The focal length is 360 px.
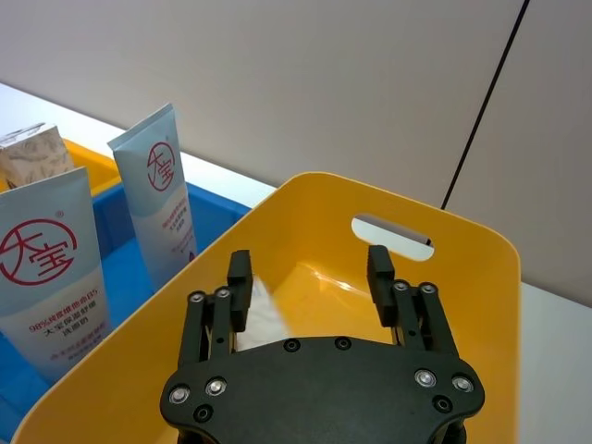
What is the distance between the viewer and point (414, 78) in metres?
0.32

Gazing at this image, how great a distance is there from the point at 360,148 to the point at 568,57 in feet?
0.60

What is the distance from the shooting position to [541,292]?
0.34 metres

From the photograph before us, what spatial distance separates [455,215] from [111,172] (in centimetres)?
34.5

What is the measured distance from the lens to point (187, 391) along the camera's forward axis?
109 mm

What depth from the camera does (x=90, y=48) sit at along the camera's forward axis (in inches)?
20.98

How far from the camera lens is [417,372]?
0.353 feet

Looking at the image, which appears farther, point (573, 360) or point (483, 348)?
point (573, 360)

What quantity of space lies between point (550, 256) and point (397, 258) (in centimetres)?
16.7

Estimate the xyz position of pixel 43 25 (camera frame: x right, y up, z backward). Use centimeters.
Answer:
(-39.6, 30.2, -55.9)

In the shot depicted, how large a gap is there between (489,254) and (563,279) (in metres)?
0.17

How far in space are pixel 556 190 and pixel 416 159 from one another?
0.12m

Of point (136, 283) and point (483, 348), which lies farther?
point (136, 283)

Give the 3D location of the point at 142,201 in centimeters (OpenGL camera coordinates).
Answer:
(-10.9, 1.3, -25.4)

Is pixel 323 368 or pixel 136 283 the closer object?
pixel 323 368

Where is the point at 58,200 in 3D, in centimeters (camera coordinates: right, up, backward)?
(-12.8, 1.1, -19.3)

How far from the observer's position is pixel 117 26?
481mm

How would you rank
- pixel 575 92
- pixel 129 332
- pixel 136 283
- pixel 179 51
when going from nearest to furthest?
1. pixel 129 332
2. pixel 575 92
3. pixel 136 283
4. pixel 179 51

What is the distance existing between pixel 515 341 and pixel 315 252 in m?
0.20

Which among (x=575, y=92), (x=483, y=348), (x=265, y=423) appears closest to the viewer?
(x=265, y=423)

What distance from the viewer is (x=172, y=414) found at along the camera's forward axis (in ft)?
0.33

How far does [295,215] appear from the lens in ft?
1.07

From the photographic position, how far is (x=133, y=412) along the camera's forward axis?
20.4 centimetres
